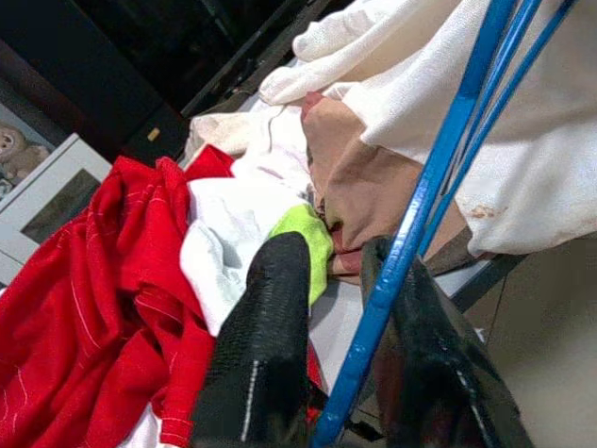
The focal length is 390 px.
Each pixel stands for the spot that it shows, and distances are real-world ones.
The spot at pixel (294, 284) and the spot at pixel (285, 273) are 3 mm apart.
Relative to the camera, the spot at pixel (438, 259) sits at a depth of 207 mm.
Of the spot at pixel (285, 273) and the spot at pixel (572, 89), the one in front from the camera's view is the spot at pixel (285, 273).
